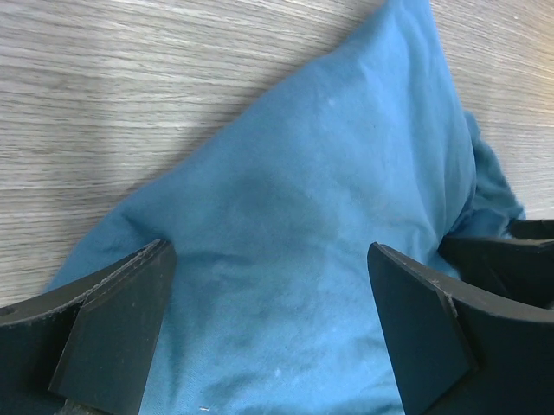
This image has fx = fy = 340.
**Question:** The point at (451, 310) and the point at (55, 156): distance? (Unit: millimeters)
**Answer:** Close to 148mm.

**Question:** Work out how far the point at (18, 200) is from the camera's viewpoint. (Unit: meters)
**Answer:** Looks like 0.130m.

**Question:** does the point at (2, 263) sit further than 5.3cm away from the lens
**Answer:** Yes

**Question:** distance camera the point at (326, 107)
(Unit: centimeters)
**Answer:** Approximately 17.2cm.

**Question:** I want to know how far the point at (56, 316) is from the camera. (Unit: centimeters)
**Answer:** Somewhere near 7.1cm.

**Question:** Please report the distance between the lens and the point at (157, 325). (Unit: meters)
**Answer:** Looks like 0.130m.

